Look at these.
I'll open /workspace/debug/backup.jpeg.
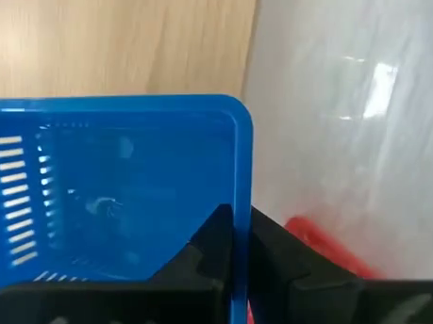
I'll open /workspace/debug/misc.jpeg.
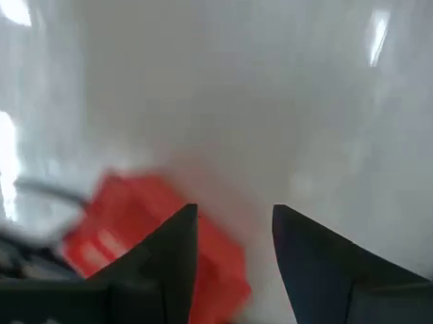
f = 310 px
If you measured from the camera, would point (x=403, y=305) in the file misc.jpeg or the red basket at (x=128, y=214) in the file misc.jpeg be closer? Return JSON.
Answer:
{"answer": "point (x=403, y=305) in the file misc.jpeg"}
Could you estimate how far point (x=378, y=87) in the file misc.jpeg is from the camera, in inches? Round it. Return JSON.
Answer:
{"answer_in": 10}
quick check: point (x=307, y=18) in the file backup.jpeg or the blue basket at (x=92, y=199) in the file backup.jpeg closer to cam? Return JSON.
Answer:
{"answer": "blue basket at (x=92, y=199) in the file backup.jpeg"}
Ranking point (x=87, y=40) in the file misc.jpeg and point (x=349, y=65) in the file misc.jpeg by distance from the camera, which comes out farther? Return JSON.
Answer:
{"answer": "point (x=87, y=40) in the file misc.jpeg"}
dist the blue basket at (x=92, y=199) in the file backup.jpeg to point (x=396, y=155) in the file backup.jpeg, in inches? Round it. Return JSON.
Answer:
{"answer_in": 11}
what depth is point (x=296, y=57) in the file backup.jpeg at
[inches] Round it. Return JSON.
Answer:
{"answer_in": 12}
